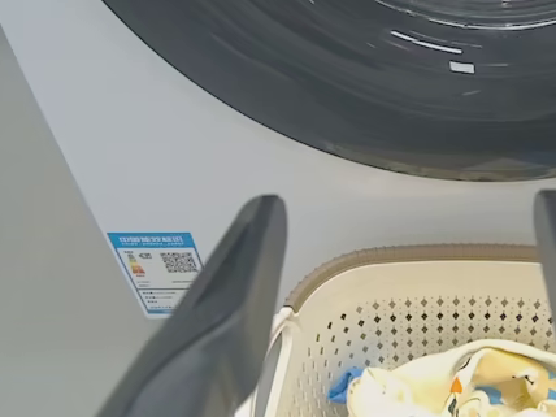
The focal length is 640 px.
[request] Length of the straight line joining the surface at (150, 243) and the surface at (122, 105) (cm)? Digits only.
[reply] 13.5
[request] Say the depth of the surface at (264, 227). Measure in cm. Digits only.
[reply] 9.9
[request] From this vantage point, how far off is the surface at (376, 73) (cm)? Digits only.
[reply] 35.7
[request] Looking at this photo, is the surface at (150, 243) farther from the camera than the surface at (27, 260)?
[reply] No.
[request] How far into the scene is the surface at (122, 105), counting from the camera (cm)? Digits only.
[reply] 43.7
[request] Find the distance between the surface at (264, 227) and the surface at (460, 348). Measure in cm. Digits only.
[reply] 40.1
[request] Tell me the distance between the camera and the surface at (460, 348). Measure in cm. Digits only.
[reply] 46.3
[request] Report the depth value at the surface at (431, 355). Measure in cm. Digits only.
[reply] 47.9
